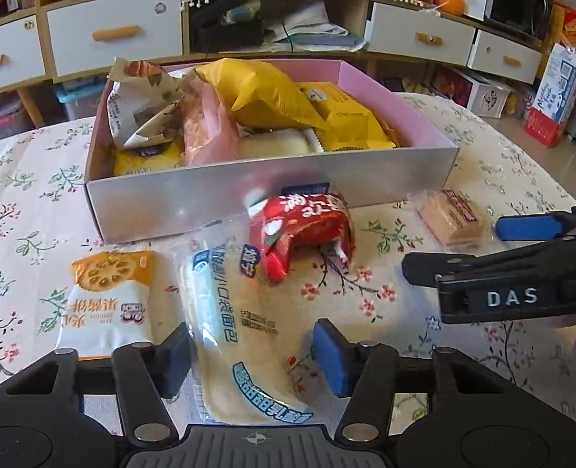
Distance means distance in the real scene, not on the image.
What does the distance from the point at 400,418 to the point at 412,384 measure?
0.067 m

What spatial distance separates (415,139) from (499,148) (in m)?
0.169

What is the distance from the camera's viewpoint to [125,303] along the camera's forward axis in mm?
157

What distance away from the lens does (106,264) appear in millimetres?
174

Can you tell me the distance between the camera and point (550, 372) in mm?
157

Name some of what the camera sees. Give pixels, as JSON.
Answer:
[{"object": "long clear-wrapped pale bread packet", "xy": [238, 324]}]

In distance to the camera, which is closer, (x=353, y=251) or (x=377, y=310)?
(x=377, y=310)

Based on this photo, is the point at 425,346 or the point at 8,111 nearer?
the point at 425,346

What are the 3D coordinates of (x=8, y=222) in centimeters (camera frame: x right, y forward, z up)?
(-20.4, 20.1, 1.0)

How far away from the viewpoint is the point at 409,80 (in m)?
1.341

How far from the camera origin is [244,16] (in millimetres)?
815

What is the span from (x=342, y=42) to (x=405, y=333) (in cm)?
101.8

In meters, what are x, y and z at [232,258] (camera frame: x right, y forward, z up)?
(-0.024, 0.155, -0.011)

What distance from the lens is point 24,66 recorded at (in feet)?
2.241

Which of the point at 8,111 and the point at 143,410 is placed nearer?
the point at 143,410

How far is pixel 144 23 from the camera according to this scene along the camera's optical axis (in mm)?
752

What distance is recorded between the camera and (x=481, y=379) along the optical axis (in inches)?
3.03

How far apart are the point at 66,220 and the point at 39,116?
0.925 meters
